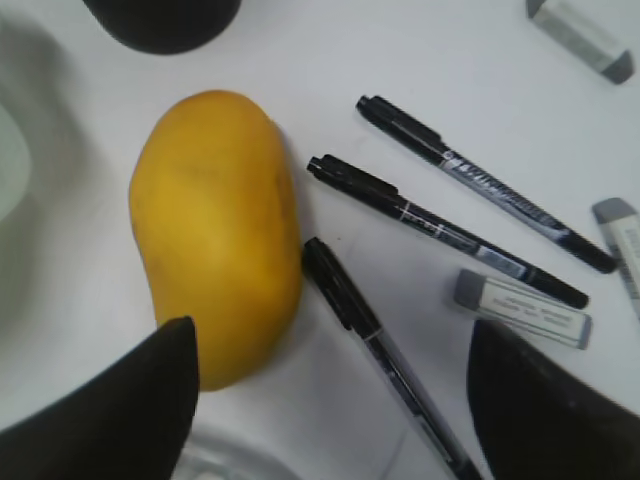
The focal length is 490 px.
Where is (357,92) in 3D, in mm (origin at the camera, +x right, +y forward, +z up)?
(19, 245, 65)

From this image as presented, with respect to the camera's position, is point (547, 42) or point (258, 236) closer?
point (258, 236)

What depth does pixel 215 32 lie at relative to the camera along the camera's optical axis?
0.246 metres

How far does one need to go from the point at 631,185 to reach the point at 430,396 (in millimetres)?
140

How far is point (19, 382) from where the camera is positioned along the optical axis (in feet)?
0.707

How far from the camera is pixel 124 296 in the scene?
224 millimetres

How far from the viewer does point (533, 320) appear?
0.735 feet

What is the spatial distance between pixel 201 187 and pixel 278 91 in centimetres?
8.8

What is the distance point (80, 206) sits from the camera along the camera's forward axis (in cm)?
23.1

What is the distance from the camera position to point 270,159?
0.193 metres

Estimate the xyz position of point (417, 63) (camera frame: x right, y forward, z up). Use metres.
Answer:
(0.049, 0.249, 0.080)

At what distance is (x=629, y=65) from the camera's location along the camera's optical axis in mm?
238

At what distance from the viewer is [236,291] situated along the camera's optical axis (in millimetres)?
173

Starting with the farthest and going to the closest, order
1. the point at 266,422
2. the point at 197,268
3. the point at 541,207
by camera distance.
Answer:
the point at 541,207 > the point at 266,422 > the point at 197,268

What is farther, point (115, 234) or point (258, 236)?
point (115, 234)

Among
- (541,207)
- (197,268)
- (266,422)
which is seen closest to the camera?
(197,268)

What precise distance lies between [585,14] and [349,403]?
0.745 ft

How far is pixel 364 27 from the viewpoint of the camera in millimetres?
252

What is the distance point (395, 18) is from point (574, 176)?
119mm

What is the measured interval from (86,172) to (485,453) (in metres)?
0.206

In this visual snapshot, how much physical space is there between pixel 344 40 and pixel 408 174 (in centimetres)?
7.7

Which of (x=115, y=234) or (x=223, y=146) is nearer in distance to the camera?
(x=223, y=146)

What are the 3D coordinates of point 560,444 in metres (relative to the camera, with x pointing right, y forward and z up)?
(0.037, 0.077, -0.035)
